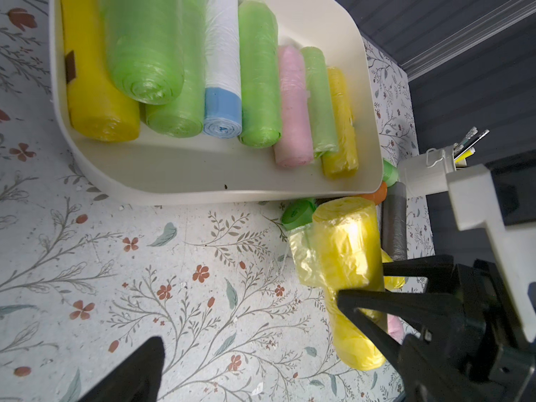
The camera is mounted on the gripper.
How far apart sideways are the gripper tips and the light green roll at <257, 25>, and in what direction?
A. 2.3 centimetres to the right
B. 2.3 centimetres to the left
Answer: B
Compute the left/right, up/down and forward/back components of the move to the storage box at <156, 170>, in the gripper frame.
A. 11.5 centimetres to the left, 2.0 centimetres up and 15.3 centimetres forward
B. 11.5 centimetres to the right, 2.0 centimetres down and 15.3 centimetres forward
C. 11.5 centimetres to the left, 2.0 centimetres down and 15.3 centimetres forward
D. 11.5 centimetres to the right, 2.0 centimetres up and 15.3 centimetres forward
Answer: A
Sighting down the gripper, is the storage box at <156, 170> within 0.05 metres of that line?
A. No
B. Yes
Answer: A
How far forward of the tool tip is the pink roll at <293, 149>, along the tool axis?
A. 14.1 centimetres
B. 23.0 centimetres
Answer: B
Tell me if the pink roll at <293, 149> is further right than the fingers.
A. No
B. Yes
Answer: B
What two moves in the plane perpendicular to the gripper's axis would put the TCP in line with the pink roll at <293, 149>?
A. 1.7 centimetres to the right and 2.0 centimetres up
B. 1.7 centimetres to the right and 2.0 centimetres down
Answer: A
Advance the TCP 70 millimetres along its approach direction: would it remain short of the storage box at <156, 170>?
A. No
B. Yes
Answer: B
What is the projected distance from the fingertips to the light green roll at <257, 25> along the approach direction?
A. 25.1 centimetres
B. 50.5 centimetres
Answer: A
